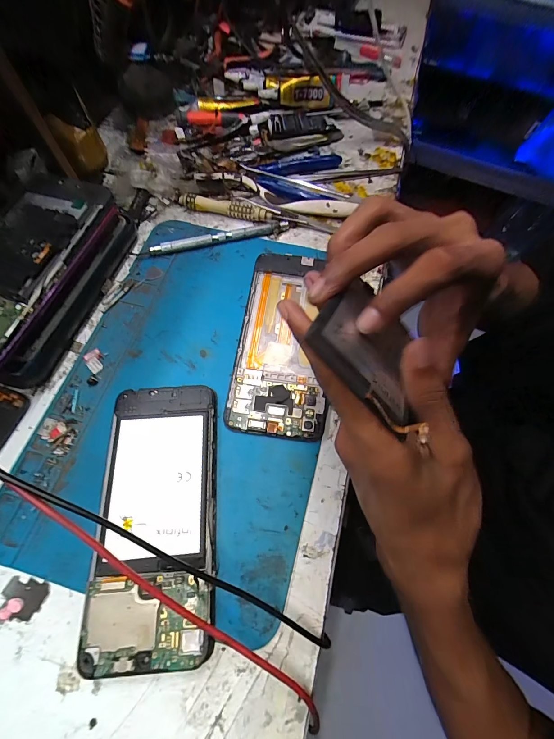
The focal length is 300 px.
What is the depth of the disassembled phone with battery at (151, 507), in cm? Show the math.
Edge pixels: (149, 389), (146, 674)
True size across the view ~ 18.3 cm
Apparent size = sqrt((149 - 146)**2 + (674 - 389)**2) = 285 px
Distance from the camera = focal length * true size / apparent size = 300 * 18.3 / 285 = 19.3 cm
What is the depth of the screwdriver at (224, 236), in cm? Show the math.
Edge pixels: (140, 253), (289, 226)
True size across the view ~ 14.2 cm
Apparent size = sqrt((289 - 140)**2 + (253 - 226)**2) = 151 px
Distance from the camera = focal length * true size / apparent size = 300 * 14.2 / 151 = 28.2 cm
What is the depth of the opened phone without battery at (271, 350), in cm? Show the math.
Edge pixels: (297, 255), (272, 435)
True size across the view ~ 14.7 cm
Apparent size = sqrt((297 - 272)**2 + (435 - 255)**2) = 182 px
Distance from the camera = focal length * true size / apparent size = 300 * 14.7 / 182 = 24.2 cm
